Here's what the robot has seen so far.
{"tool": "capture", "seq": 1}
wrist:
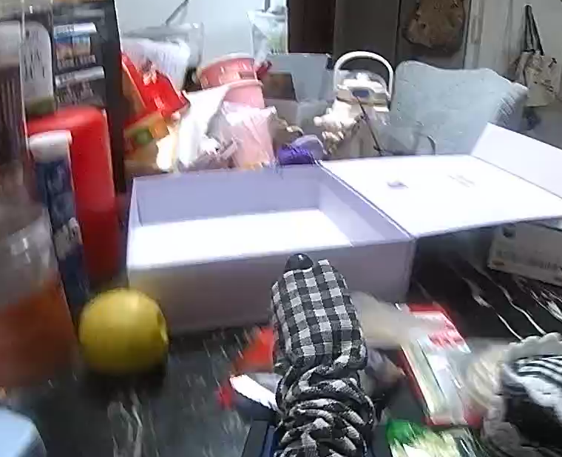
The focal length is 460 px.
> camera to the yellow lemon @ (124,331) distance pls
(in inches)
10.3 in
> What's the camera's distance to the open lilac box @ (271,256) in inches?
12.8 in
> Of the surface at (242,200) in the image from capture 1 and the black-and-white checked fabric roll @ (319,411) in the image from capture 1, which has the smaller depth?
the black-and-white checked fabric roll @ (319,411) in the image from capture 1
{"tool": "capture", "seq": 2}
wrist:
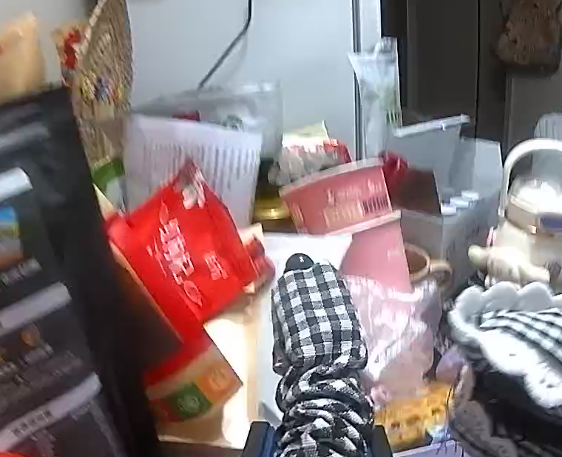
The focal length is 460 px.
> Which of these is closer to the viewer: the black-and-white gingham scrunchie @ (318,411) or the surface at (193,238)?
the black-and-white gingham scrunchie @ (318,411)
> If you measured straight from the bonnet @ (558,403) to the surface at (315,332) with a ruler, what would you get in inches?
2.6 in
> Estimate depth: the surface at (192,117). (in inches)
17.7 in
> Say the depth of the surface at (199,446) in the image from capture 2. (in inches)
9.7 in
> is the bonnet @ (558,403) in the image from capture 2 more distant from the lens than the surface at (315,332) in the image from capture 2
no
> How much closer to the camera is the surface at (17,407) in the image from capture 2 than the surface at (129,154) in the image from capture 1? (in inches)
13.4 in
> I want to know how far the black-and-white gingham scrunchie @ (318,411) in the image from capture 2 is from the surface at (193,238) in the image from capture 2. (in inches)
10.9 in
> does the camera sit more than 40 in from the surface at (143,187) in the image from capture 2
no
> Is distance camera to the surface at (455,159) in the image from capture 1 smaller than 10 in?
no
